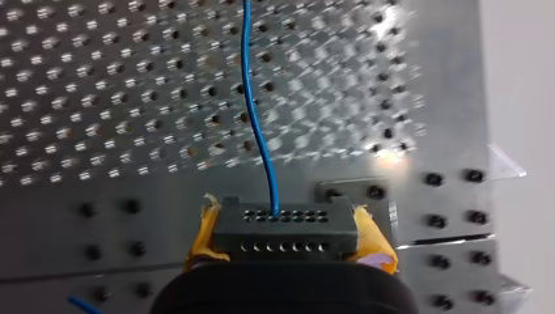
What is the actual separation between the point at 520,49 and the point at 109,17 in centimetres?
29.1

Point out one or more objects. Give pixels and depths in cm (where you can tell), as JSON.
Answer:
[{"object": "dark connector block", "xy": [286, 226], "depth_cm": 11.2}, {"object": "blue cable", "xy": [254, 119]}]

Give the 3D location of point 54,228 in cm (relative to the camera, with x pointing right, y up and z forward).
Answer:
(-15.5, -4.2, 27.3)

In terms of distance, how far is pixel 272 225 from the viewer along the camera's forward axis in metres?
0.112

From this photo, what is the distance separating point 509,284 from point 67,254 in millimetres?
333

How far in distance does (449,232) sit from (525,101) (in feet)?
0.375

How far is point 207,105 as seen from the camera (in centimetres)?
27.0

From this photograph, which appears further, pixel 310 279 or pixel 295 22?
pixel 295 22

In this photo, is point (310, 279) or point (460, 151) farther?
point (460, 151)

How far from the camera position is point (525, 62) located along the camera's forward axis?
29.1 cm

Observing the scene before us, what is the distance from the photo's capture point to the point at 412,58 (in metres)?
0.273

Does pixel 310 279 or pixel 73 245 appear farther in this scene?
pixel 73 245

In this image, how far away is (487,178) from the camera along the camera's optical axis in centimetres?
28.0

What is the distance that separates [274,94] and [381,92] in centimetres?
7.5

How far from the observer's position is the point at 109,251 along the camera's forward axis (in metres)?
0.275

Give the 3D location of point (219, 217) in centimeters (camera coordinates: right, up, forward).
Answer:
(-1.8, -1.5, 11.6)

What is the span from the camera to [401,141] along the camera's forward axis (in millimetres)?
277

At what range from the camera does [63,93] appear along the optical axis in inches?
10.47
